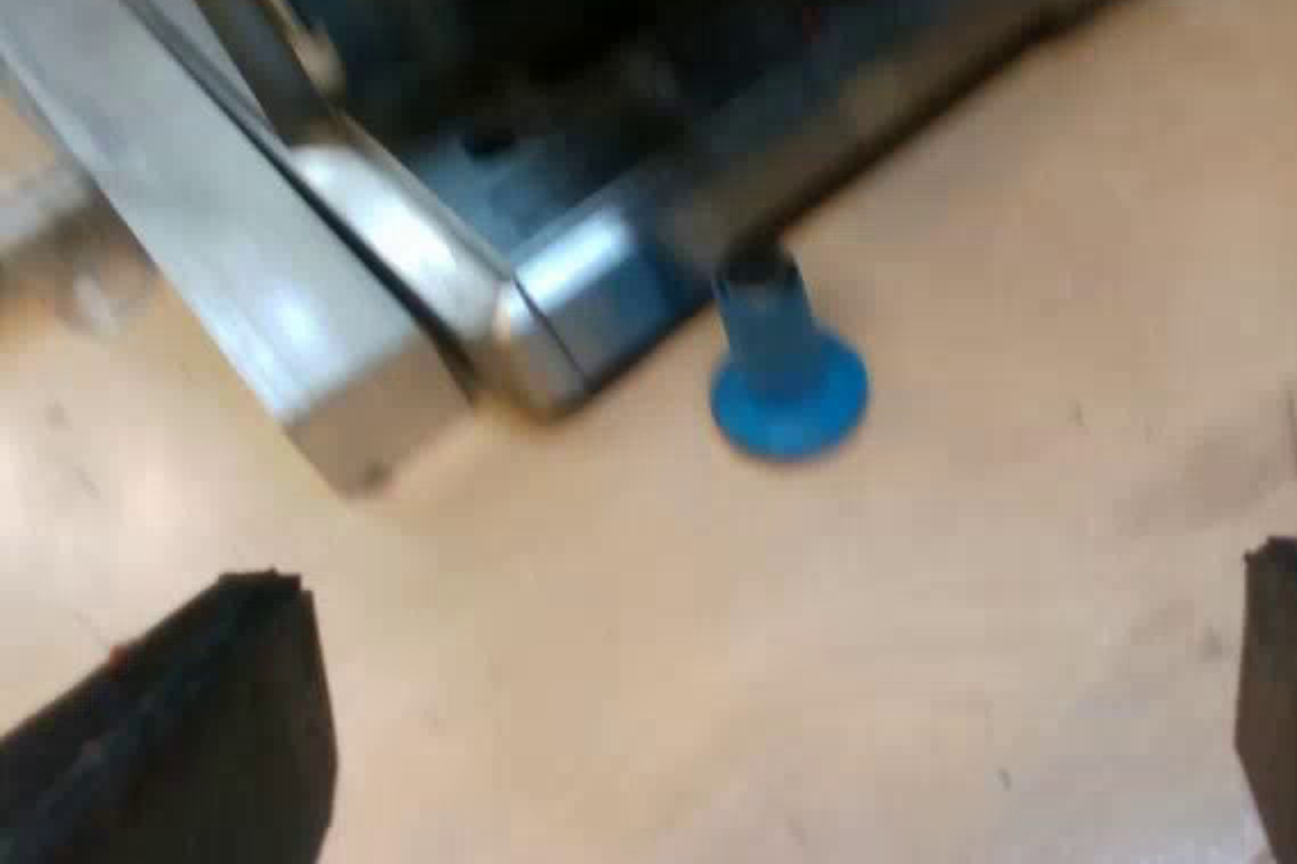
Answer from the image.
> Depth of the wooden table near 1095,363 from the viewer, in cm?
It's 43.2 centimeters away.
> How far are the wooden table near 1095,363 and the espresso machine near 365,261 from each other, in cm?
The distance is about 23.9 centimeters.
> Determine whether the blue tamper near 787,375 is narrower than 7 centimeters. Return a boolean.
True
